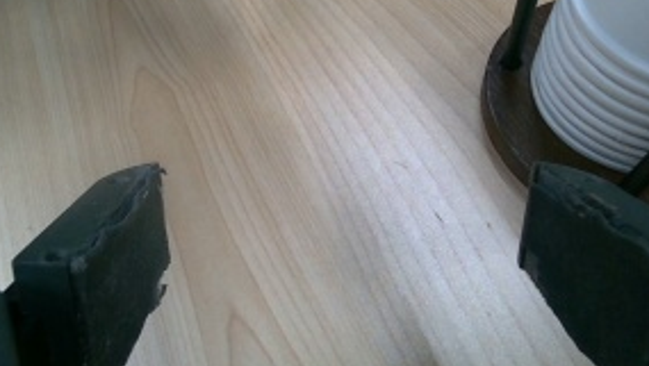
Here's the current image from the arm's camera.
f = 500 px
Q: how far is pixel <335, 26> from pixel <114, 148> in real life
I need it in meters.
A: About 0.113 m.
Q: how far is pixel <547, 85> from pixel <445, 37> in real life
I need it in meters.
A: About 0.061 m.
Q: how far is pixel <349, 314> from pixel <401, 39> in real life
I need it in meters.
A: About 0.123 m.
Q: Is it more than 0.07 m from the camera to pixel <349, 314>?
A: Yes.
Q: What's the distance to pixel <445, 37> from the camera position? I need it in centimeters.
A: About 21.9 cm.
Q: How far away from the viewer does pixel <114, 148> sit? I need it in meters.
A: About 0.208 m.
